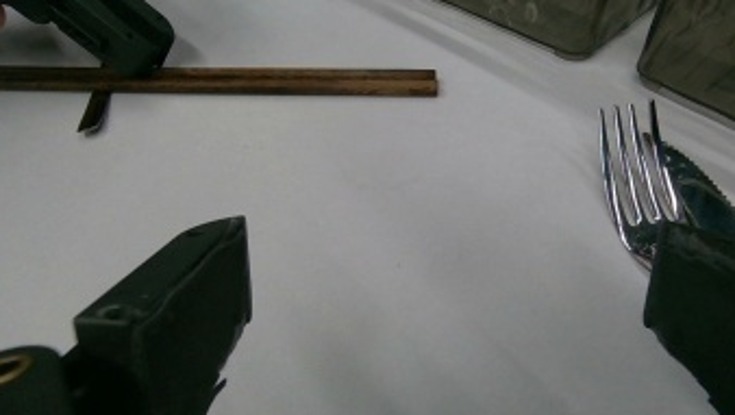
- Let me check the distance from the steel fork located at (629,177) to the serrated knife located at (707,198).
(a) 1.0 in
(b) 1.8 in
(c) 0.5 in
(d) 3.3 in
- (a)
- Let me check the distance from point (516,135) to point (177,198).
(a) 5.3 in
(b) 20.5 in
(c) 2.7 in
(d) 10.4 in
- (a)
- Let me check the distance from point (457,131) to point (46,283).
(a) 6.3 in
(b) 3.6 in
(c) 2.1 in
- (a)
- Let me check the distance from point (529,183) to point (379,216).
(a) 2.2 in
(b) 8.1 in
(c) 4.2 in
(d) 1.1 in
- (a)
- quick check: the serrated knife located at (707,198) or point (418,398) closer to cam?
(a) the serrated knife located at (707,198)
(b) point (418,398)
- (b)
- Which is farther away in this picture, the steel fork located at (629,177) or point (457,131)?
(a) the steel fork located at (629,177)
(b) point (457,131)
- (b)
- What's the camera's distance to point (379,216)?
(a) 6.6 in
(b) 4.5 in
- (a)
